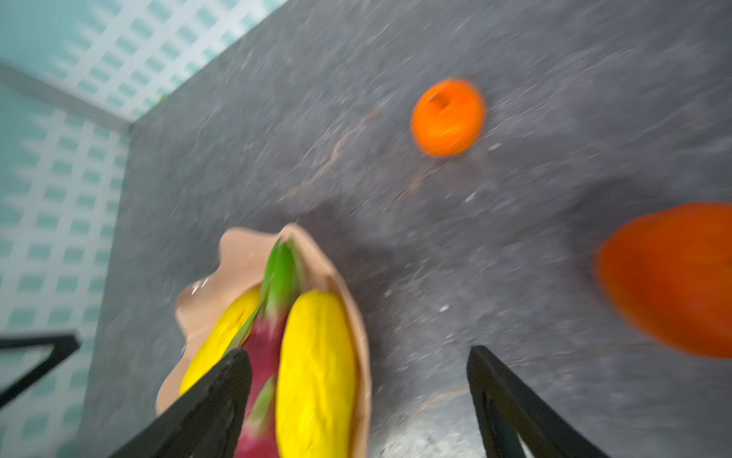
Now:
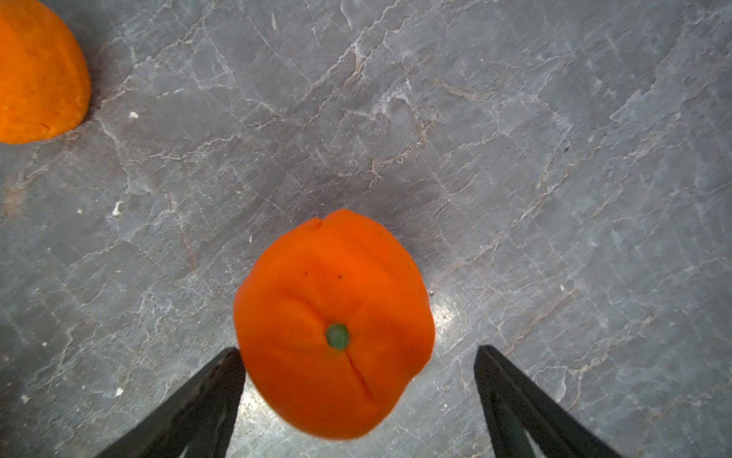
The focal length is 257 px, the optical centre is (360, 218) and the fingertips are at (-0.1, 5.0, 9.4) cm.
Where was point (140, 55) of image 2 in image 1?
[507, 115]
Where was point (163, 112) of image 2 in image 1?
[514, 145]
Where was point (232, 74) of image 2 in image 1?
[570, 125]
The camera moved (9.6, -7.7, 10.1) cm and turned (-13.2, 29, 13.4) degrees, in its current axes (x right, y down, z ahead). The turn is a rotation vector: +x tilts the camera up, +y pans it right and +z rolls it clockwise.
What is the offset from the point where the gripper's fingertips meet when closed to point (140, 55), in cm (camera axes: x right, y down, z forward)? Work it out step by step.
In image 1: (507, 115)
Lens distortion: small
With the camera's turn undone = (507, 115) rotated by (13.2, -29, -13.4) degrees = (339, 38)
Disparity in x = 339 − 140 = 199 px
Pixels from centre = 339 − 360 = -21 px
Depth = (focal length × move right − pixels from centre × move ahead) / disparity = (257 × 9.6 − (-21) × 10.1) / 199 = (2467.2 − (-212.1)) / 199 = 2679.3 / 199 = 13.5 cm
Right of the camera ≈ -11.6 cm
Down from the camera ≈ -8.0 cm
Offset = (right, down, depth) − fingertips = (-11.6, -8.0, 13.5) − (-0.1, 5.0, 9.4) = (-11.5, -13.0, 4.1) cm
Is that point where the fingertips would close? no
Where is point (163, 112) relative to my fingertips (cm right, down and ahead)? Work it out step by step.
In image 1: (514, 145)
Lens distortion: small
With the camera's turn undone = (514, 145) rotated by (13.2, -29, -13.4) degrees = (350, 71)
Disparity in x = 350 − 163 = 187 px
Pixels from centre = 350 − 360 = -10 px
Depth = (focal length × move right − pixels from centre × move ahead) / disparity = (257 × 9.6 − (-10) × 10.1) / 187 = (2467.2 − (-101)) / 187 = 2568.2 / 187 = 13.7 cm
Right of the camera ≈ -10.5 cm
Down from the camera ≈ -5.3 cm
Offset = (right, down, depth) − fingertips = (-10.5, -5.3, 13.7) − (-0.1, 5.0, 9.4) = (-10.4, -10.3, 4.3) cm
Is that point where the fingertips would close? no
